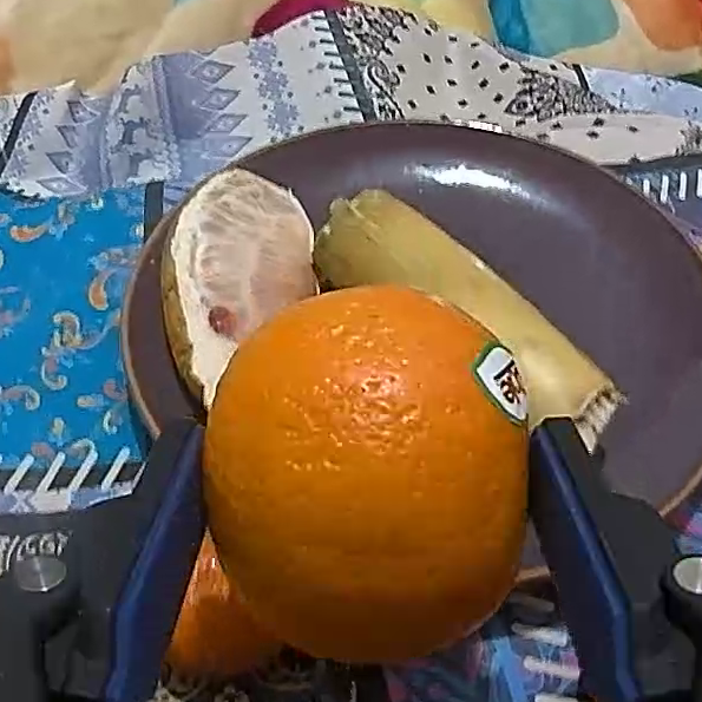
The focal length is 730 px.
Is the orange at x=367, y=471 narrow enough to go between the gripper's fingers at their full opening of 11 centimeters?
Yes
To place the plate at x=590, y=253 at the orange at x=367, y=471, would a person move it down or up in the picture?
Down
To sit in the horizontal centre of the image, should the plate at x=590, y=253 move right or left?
Left
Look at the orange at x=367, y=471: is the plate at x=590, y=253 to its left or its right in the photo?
Right
